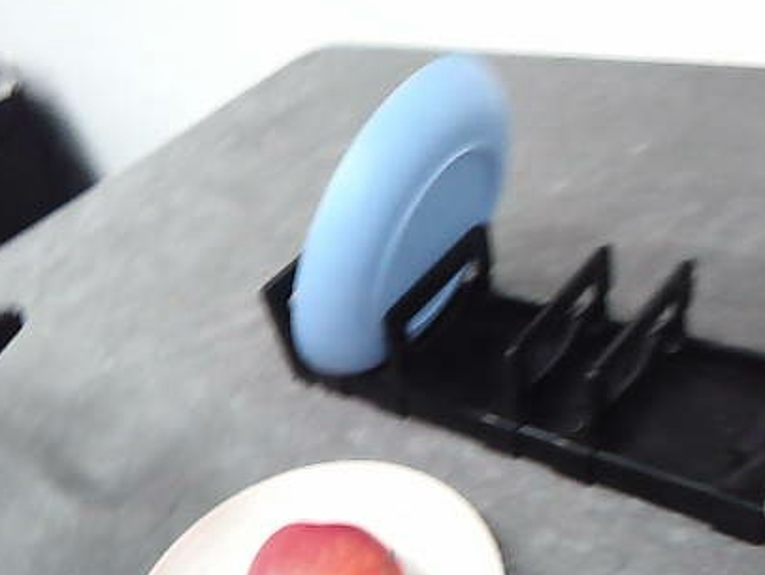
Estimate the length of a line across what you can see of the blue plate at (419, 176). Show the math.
True size ~ 19.0 cm
Edge pixels: (296, 347), (495, 79)
Size in pixels = sqrt((495 - 296)**2 + (347 - 79)**2) = 334 px
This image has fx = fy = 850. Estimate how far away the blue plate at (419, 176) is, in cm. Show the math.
Distance = focal length * true size / size in pixels = 850 * 19.0 / 334 = 48.4 cm
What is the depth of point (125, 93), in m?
1.488
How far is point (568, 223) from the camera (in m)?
0.656
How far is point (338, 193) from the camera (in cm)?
43.5
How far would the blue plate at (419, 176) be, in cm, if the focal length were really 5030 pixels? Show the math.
Distance = focal length * true size / size in pixels = 5030 * 19.0 / 334 = 286.1 cm
